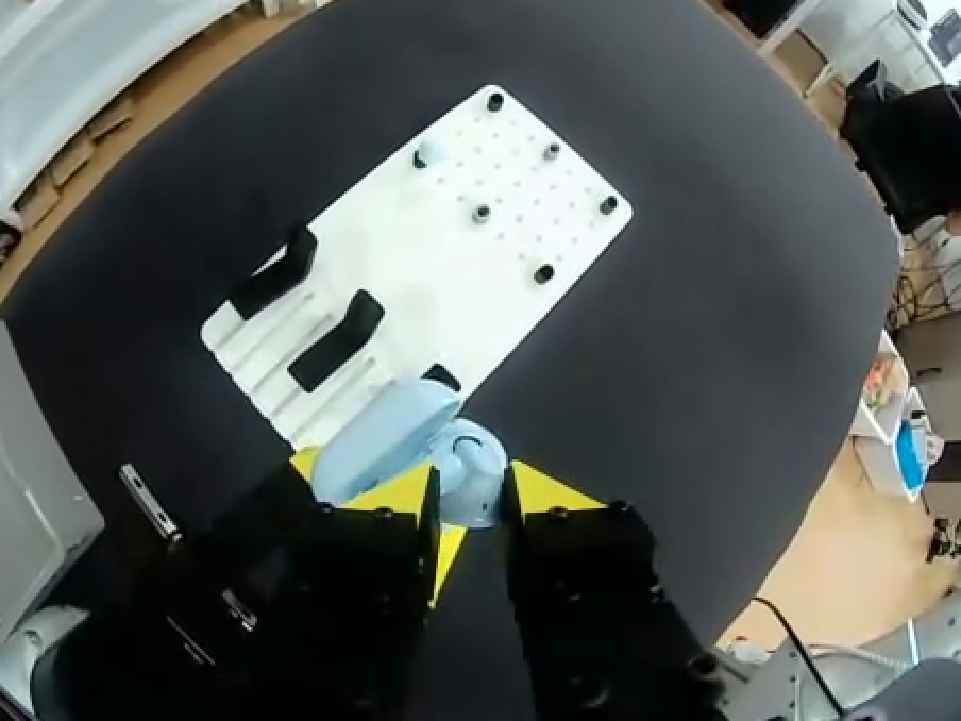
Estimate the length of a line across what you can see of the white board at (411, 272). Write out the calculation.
True span ≈ 15.9 cm
Opposite edges: (341, 197), (497, 365)
Span in the image = sqrt((497 - 341)^2 + (365 - 197)^2) = 229 px
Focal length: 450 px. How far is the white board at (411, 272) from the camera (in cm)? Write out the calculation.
Depth = focal length * true span / span in the image = 450 * 15.9 / 229 = 31.2 cm
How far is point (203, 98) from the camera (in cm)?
30.0
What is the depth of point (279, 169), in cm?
29.9
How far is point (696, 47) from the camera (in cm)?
41.5
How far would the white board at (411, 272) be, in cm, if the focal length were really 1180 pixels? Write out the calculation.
Depth = focal length * true span / span in the image = 1180 * 15.9 / 229 = 81.9 cm
